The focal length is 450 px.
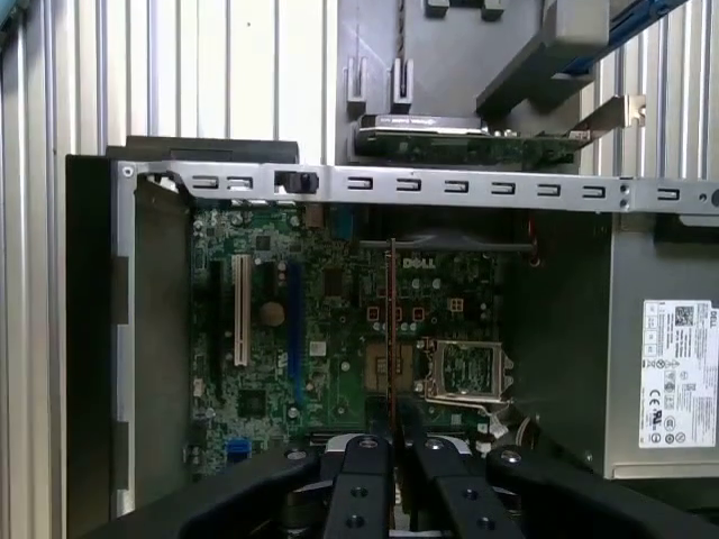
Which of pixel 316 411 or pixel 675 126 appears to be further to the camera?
pixel 675 126

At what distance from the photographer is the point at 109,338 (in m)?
0.200

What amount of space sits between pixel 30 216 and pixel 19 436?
0.179 m

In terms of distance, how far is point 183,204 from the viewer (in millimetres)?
336

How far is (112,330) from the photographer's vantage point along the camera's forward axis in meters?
0.200

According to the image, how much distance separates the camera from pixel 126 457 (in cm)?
20.6

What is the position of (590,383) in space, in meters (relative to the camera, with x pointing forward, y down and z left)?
(0.242, 0.060, -0.127)

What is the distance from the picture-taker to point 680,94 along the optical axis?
38.7cm

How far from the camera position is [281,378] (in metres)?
0.360

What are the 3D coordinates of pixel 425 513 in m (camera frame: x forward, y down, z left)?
(0.098, 0.053, -0.014)

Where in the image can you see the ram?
(389, 337)

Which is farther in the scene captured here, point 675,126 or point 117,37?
point 675,126

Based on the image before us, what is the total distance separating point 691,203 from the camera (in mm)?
211

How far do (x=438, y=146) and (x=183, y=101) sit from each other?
21.0cm

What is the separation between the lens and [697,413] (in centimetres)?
23.1

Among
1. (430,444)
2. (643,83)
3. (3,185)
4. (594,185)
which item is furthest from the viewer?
(643,83)

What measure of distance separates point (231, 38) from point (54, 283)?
0.246 m

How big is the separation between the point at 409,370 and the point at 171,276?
19.7cm
